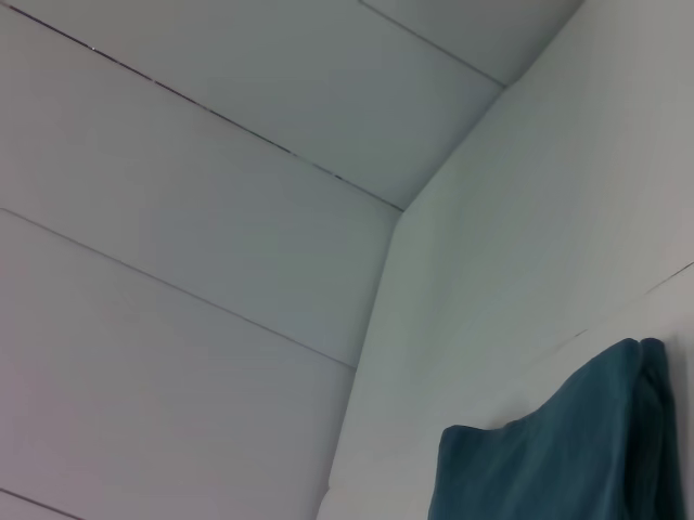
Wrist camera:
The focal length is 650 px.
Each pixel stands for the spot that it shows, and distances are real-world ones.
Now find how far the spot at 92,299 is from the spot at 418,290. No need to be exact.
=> 0.50 meters.
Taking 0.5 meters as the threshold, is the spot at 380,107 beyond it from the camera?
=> Yep.
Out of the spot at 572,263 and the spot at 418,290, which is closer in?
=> The spot at 572,263.
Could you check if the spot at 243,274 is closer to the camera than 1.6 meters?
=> Yep.
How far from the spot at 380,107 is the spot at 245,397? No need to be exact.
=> 0.54 meters.
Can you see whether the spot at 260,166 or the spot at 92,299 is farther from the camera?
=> The spot at 260,166.
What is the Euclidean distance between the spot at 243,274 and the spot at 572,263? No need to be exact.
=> 0.65 meters.
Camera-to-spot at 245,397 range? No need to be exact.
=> 1.05 meters.
